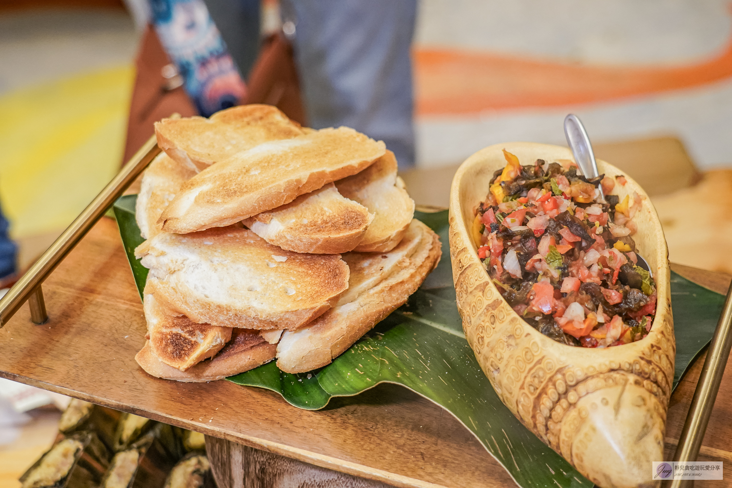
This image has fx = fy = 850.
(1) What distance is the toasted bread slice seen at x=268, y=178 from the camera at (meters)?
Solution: about 0.455 meters
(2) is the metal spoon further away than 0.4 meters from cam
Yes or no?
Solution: yes
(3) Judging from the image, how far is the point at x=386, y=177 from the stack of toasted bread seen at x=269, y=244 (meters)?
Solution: about 0.087 meters
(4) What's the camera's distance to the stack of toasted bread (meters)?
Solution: about 0.466 meters
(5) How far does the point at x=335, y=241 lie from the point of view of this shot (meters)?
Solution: about 0.447 meters
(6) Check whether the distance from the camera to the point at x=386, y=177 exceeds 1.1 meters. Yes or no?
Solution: no
